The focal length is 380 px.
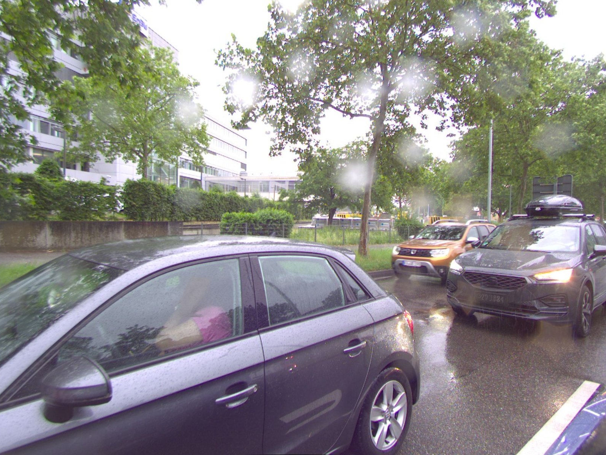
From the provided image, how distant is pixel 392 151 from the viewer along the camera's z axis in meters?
15.9

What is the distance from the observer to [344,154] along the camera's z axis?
118ft

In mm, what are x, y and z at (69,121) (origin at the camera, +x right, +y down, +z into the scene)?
(-5380, -2352, 8473)

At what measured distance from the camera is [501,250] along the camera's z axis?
6153 millimetres

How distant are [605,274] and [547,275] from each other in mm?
1425

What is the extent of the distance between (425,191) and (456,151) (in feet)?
93.9

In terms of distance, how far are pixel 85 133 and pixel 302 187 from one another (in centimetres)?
1837

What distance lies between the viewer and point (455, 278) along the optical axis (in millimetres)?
5941

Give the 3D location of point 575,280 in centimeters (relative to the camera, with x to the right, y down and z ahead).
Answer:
(361, 66, 508)

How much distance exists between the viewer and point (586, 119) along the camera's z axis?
19599 mm

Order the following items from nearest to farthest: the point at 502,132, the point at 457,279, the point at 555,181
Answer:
the point at 457,279
the point at 502,132
the point at 555,181

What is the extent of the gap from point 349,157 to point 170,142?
1526 cm

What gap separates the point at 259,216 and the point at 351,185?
13.2 m

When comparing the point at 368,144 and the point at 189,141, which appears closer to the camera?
the point at 368,144

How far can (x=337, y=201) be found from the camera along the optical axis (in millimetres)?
33267

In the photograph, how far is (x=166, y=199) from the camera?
19433 millimetres

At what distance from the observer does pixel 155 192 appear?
18.0 metres

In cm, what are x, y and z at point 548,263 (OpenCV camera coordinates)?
(340, 48, 530)

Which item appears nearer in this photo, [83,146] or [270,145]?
[270,145]

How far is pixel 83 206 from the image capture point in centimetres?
1572

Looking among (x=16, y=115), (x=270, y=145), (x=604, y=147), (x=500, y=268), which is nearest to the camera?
(x=500, y=268)

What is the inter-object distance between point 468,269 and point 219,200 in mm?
21343

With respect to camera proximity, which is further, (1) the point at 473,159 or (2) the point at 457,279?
(1) the point at 473,159
